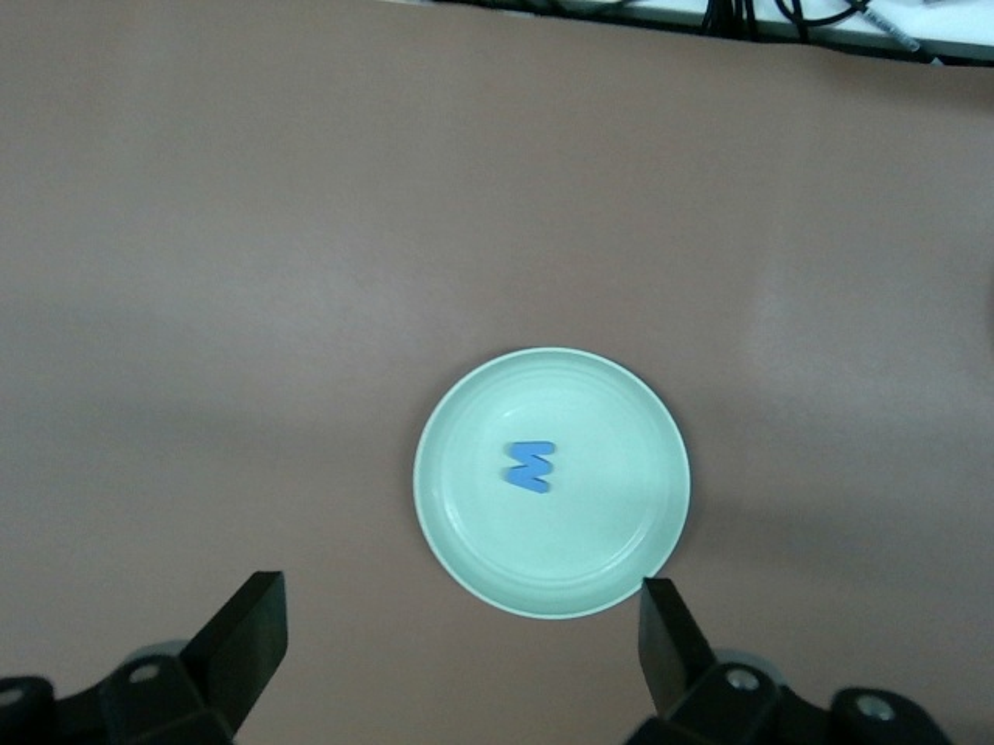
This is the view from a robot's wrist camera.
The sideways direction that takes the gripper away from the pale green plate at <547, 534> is left.
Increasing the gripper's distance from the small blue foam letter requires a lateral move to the left.
